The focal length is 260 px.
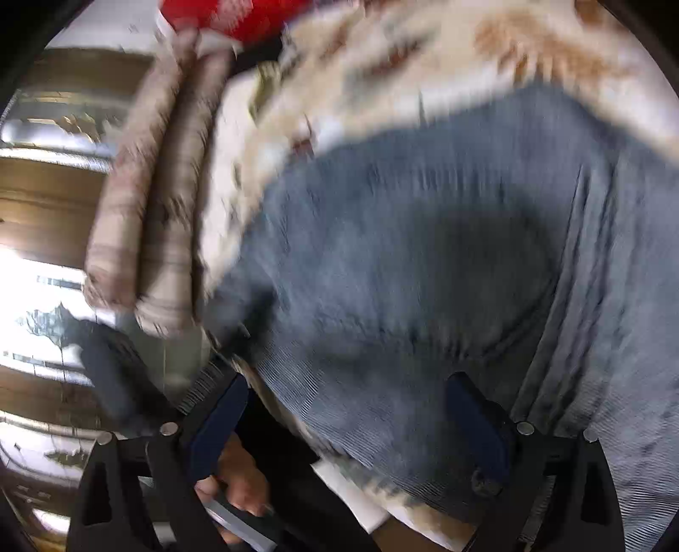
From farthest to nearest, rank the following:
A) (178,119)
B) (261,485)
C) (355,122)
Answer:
(178,119)
(355,122)
(261,485)

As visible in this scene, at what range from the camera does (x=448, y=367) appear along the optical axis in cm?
11.8

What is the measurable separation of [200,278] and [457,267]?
0.468m

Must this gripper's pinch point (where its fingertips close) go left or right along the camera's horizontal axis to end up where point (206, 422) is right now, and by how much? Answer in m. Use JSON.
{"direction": "left", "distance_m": 0.047}

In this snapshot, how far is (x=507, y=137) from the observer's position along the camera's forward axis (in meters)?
0.099

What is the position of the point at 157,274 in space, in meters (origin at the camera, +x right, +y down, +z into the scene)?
(-0.337, -0.043, 0.384)

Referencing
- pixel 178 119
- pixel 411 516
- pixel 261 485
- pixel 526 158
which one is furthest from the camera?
pixel 178 119

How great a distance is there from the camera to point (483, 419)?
0.074m

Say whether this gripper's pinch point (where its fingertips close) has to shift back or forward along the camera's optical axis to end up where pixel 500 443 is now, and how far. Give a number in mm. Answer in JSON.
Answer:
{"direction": "back", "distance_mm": 67}

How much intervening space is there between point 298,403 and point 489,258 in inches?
5.64

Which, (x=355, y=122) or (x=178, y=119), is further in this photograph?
(x=178, y=119)

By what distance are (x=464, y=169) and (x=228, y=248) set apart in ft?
1.108

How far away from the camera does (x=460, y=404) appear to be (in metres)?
0.091

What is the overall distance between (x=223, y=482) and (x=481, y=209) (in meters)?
0.247

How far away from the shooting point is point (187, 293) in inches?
17.08

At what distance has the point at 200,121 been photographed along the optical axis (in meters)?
0.380

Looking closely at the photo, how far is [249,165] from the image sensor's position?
11.50 inches

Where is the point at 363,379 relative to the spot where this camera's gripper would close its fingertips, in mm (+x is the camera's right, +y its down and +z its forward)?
(10, 9, 13)

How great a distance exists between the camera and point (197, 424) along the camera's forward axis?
0.230ft

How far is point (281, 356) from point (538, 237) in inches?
6.93

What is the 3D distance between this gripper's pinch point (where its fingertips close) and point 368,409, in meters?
0.029

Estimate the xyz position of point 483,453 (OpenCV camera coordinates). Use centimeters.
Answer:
(4.9, 5.4, 6.9)

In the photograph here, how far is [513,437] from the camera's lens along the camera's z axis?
6.2 cm

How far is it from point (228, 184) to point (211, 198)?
52 millimetres

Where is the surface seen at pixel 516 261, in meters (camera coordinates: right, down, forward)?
(0.080, -0.017, 0.100)

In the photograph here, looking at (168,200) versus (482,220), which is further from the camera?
(168,200)

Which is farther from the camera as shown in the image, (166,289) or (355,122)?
(166,289)
